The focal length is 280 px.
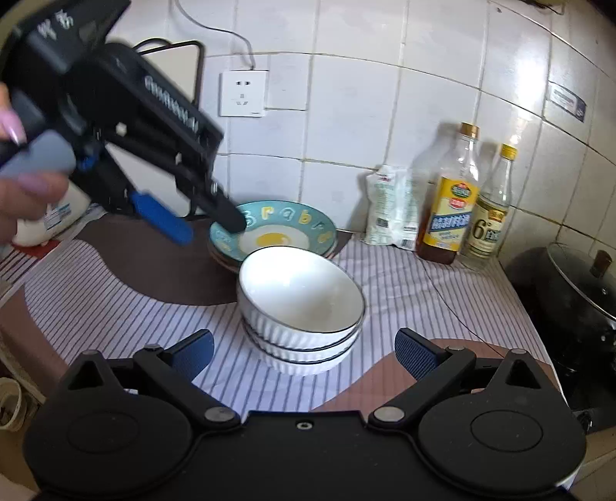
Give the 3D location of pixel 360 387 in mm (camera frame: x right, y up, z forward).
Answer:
(59, -125, 279)

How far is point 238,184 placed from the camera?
0.56 meters

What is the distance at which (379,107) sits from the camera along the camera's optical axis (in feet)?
1.42

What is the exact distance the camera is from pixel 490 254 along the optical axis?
18.59 inches

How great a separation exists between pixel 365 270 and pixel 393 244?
0.11 m

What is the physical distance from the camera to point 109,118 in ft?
0.32

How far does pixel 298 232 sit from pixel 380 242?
156 millimetres

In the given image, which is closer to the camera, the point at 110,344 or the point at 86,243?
the point at 110,344

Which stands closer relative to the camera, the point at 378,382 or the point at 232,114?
the point at 378,382

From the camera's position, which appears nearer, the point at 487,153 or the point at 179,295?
the point at 179,295

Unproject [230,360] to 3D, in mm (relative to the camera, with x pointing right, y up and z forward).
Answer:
(-80, -102, 298)

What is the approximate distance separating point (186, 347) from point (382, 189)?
1.495ft

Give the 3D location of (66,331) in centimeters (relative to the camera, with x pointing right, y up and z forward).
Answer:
(-32.7, -8.7, 28.6)

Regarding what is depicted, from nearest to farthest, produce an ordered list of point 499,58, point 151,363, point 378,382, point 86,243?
1. point 151,363
2. point 378,382
3. point 499,58
4. point 86,243

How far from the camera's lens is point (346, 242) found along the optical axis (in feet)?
1.73

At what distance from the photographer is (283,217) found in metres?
0.51

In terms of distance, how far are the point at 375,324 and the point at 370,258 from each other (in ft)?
0.51

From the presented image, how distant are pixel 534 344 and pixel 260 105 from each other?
62.5 centimetres

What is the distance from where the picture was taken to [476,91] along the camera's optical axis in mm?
369

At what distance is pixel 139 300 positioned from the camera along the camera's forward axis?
1.166ft

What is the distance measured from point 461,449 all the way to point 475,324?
0.40 meters

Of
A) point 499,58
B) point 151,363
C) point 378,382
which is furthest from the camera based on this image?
point 499,58

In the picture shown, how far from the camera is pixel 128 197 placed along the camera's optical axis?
16.5 centimetres
